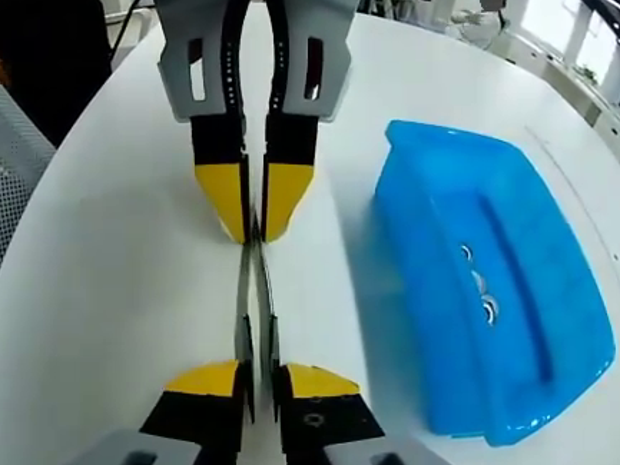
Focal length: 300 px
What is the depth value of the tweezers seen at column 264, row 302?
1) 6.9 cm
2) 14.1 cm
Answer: 2
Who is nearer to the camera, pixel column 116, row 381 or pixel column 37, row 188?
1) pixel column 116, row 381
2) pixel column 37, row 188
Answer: 1
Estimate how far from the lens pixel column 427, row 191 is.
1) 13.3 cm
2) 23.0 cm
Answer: 1
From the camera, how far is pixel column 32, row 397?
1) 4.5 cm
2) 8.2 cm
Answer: 2
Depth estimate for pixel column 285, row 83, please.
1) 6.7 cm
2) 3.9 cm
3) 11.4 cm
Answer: 3
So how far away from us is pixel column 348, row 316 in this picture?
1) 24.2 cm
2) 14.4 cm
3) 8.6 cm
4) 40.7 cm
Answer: 2
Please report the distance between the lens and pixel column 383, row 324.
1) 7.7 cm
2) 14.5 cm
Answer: 2
